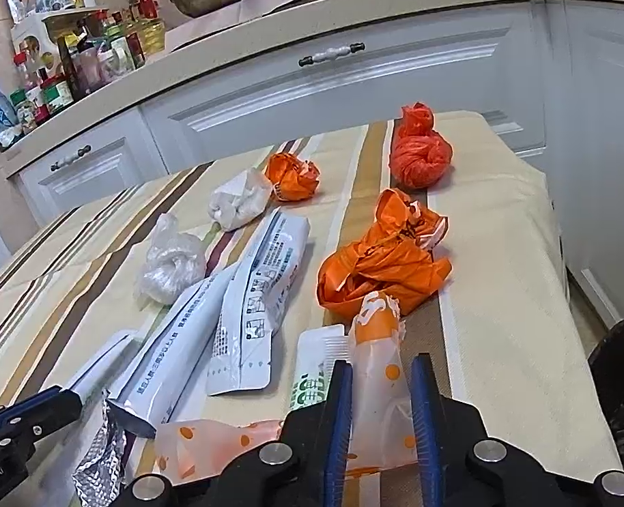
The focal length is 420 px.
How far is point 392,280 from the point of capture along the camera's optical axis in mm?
194

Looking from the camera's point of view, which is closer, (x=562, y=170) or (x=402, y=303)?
(x=402, y=303)

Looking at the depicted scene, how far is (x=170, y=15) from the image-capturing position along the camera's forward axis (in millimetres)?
1061

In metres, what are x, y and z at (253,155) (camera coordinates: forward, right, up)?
(0.535, -0.078, 0.127)

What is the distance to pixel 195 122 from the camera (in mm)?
773

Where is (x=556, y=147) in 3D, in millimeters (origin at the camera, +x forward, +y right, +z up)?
(746, 501, 231)

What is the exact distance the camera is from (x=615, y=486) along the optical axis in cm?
5.3

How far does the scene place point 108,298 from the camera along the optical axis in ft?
1.093

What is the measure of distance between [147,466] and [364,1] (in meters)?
0.714

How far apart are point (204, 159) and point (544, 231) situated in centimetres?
71.0

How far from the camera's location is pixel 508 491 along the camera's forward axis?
6.0cm

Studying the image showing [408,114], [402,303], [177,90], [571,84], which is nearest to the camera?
[402,303]

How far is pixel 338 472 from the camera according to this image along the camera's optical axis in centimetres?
7.7

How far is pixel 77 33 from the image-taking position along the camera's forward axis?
0.928 metres

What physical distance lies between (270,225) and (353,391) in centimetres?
16.2

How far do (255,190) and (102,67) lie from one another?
0.758m

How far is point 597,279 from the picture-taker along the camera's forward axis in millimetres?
729

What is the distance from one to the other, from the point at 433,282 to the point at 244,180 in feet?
0.655

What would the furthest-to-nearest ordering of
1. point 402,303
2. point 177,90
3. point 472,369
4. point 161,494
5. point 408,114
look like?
point 177,90 > point 408,114 > point 402,303 > point 472,369 > point 161,494

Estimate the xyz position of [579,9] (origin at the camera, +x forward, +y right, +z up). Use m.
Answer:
(0.491, 0.413, 0.410)

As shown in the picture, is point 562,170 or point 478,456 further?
point 562,170

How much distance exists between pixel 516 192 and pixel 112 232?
44.6 centimetres

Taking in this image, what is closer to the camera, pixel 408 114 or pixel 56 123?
pixel 408 114
